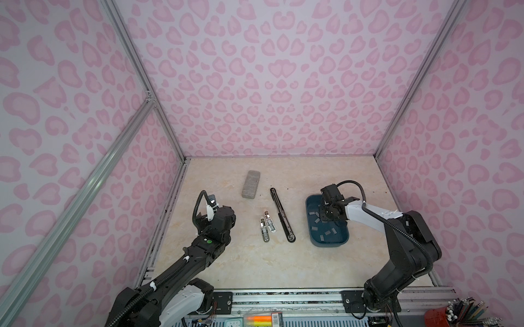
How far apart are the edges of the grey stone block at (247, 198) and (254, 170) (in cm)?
17.5
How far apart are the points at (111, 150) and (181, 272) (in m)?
0.51
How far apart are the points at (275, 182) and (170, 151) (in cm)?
62.3
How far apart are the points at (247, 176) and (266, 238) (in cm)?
35.6
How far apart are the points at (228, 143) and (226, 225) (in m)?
0.65
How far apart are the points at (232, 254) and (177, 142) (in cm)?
71.6
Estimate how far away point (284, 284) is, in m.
0.79
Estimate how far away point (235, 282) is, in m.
0.81
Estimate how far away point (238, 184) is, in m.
1.11
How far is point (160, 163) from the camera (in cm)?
106.0
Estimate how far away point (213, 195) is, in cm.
73.5
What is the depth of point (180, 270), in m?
0.50
